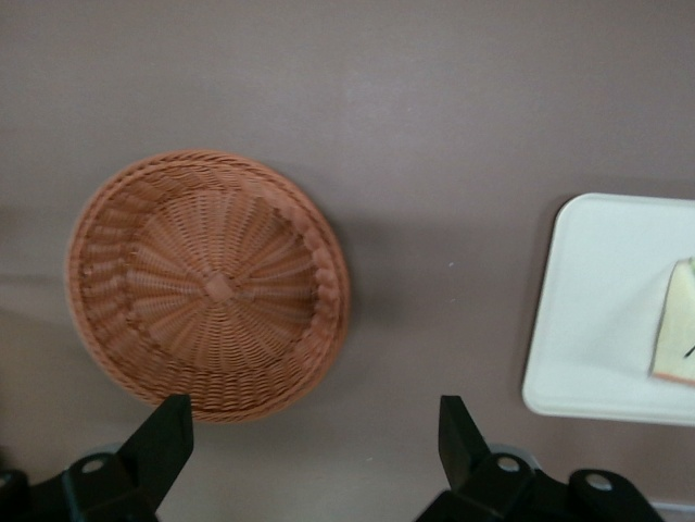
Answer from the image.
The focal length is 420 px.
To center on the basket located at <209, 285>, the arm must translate left.
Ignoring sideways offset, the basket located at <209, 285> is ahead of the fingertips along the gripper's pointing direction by 31.6 centimeters.
